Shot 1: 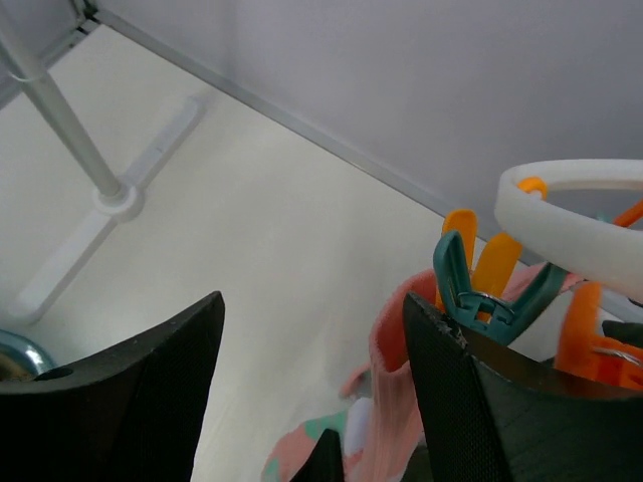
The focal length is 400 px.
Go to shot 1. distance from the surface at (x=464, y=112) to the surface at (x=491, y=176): 4 in
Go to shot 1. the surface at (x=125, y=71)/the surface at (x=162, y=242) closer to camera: the surface at (x=162, y=242)
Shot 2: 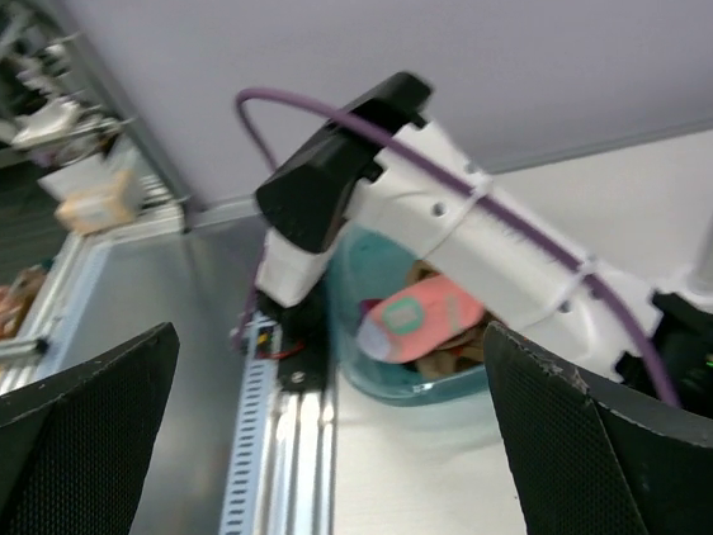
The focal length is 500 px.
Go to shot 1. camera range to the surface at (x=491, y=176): 21 in
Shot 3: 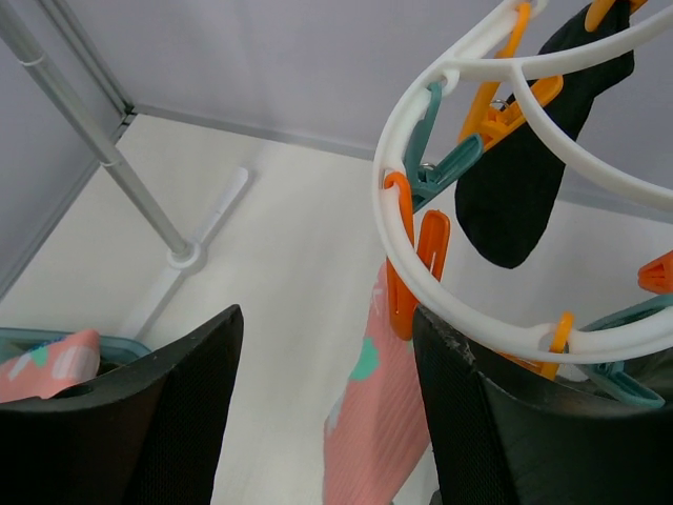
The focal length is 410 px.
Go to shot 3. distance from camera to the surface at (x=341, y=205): 27 in
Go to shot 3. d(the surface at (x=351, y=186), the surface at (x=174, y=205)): 12 in
